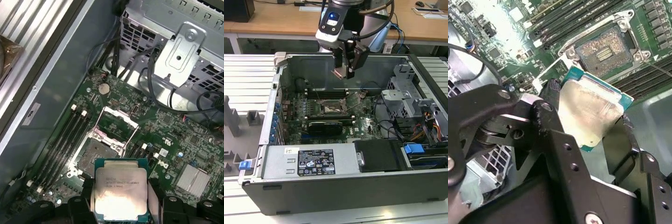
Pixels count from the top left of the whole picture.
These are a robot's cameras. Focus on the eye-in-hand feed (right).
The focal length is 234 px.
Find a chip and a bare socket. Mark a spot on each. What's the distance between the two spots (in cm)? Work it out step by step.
Chip: pixel (589, 110), depth ~ 14.5 cm
Bare socket: pixel (606, 49), depth ~ 29.2 cm
Difference in the image plane ~ 9.1 cm
Depth difference = 29.2 - 14.5 = 14.7 cm
Distance = sqrt(difference in the image plane**2 + depth difference**2) = sqrt(9.1**2 + 14.7**2) = 17.3 cm
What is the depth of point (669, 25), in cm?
27.5
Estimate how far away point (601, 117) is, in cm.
14.9
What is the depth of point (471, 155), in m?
0.093
